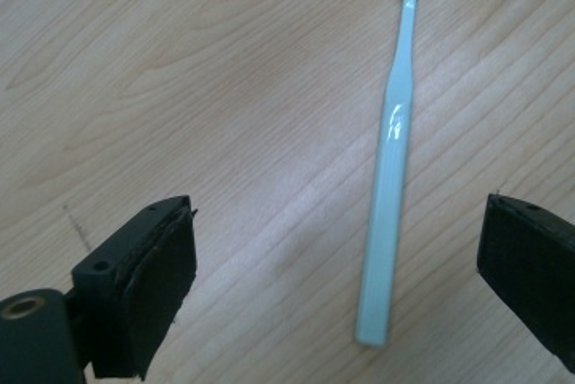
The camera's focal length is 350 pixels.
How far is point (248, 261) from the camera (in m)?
0.161
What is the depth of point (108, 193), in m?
0.179
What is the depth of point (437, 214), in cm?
14.9
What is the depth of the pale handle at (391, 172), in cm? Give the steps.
Actual span ≈ 1.2 cm
Opposite edges: (376, 171), (404, 174)
Apparent span = sqrt((404 - 376)^2 + (174 - 171)^2) = 28 px
Depth = focal length * actual span / apparent span = 350 * 1.2 / 28 = 15.0 cm
